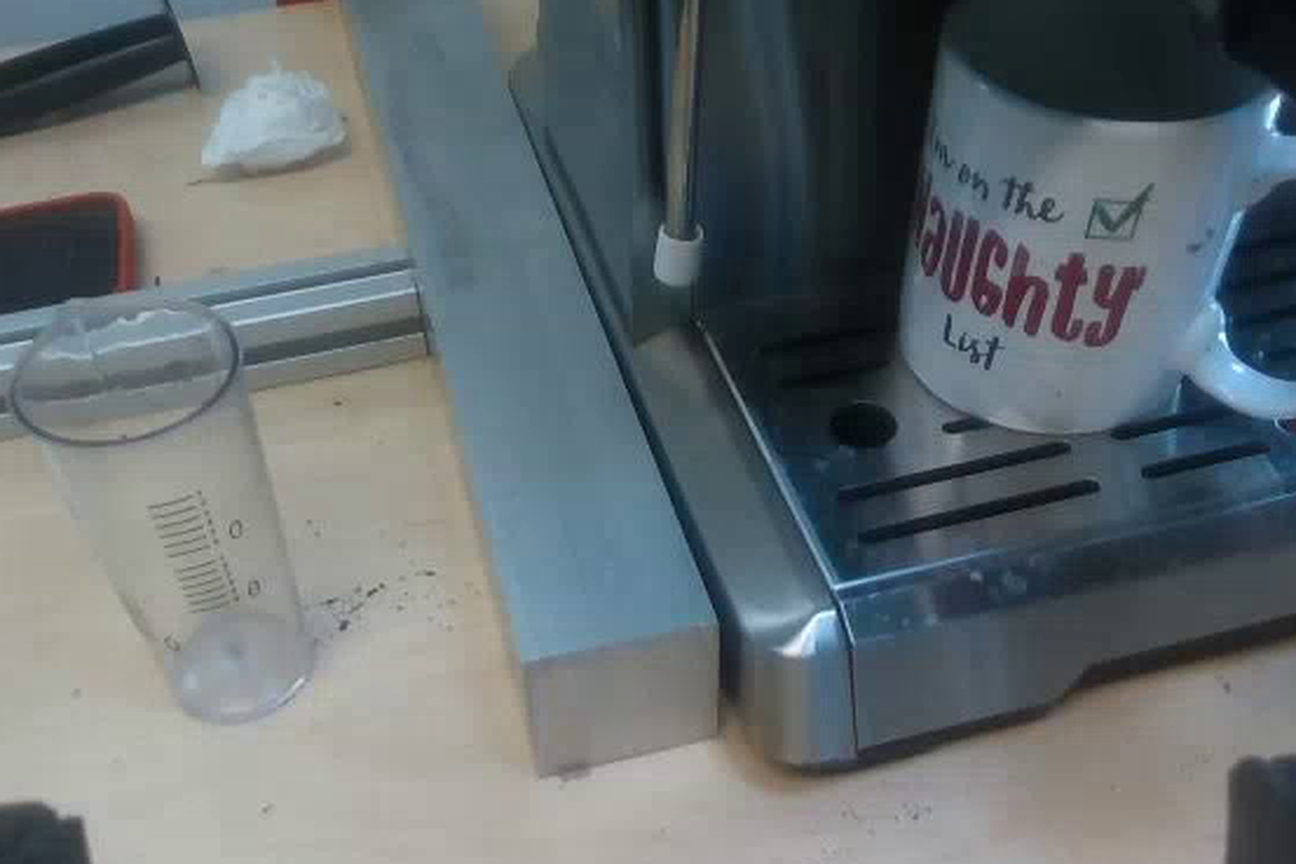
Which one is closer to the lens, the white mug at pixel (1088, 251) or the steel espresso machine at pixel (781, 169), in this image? the white mug
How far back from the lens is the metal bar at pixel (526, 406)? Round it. 16 in
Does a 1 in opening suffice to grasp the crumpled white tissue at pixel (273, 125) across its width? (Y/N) N
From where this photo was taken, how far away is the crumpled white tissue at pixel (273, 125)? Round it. 22 in
